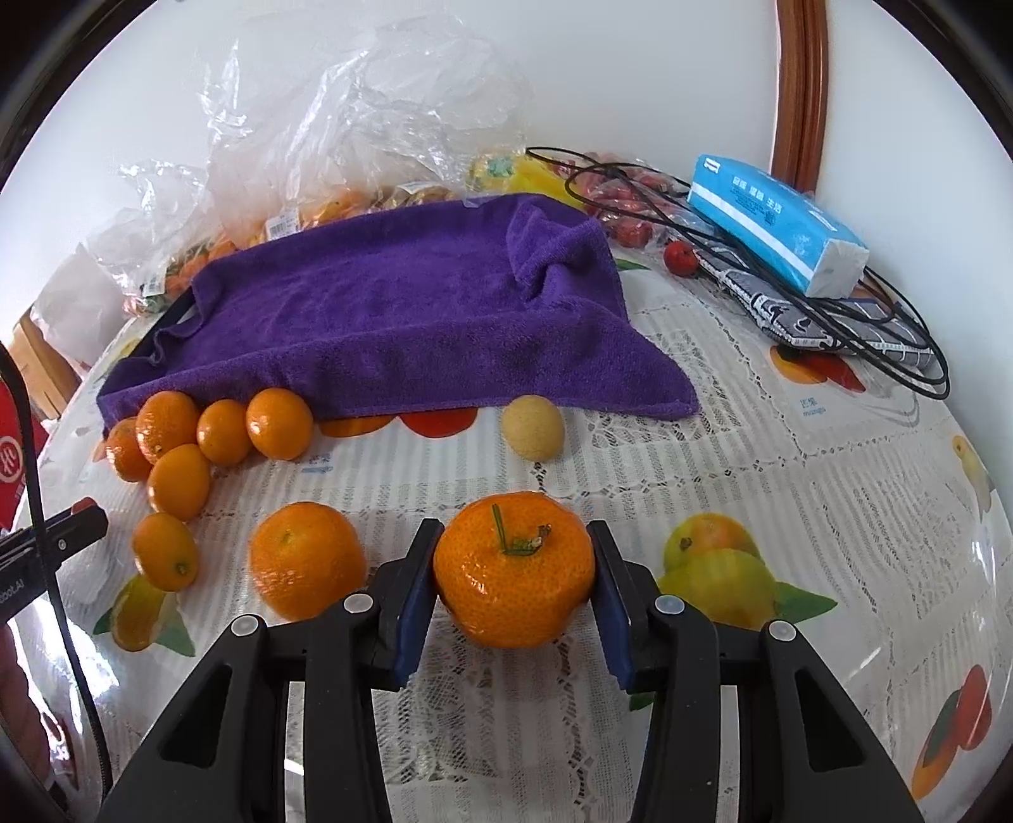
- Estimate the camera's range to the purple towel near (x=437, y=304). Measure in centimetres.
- 23 cm
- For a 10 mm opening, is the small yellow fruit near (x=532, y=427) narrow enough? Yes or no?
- no
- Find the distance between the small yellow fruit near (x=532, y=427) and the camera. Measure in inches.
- 6 in
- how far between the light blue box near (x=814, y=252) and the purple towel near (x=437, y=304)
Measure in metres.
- 0.27 m
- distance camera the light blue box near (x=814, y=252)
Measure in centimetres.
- 19 cm
